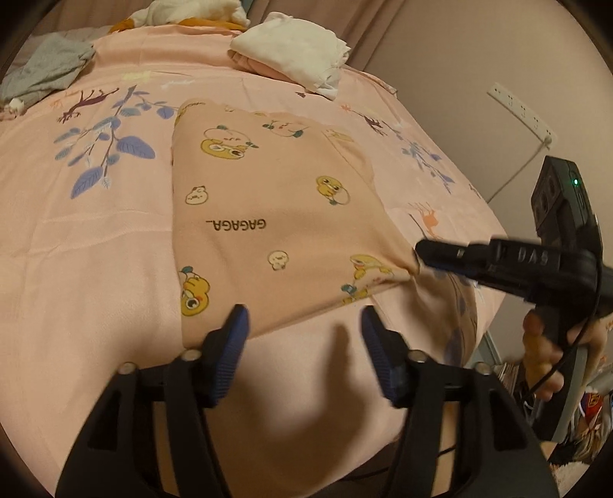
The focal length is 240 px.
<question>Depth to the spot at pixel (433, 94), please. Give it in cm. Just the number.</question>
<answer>92.8</answer>
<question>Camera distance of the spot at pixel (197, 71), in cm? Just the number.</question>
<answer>33.6</answer>
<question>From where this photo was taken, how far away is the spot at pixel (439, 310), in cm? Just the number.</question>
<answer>18.6</answer>
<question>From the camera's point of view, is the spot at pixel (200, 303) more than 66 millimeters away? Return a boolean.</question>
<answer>True</answer>
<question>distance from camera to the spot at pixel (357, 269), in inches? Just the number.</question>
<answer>5.7</answer>
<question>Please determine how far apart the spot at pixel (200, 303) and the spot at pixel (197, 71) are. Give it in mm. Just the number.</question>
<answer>488</answer>
